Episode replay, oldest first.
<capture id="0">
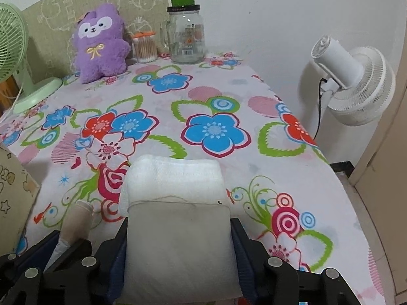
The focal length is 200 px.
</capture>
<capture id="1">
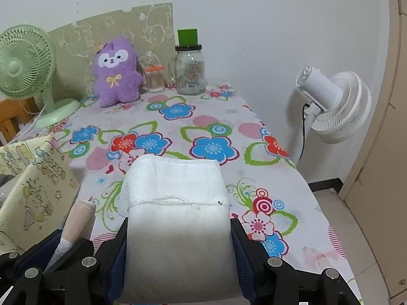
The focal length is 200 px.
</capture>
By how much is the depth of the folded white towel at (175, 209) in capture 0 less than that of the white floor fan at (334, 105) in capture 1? 397 mm
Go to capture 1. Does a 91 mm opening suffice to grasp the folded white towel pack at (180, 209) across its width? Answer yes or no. yes
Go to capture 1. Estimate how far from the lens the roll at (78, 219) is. 128 mm
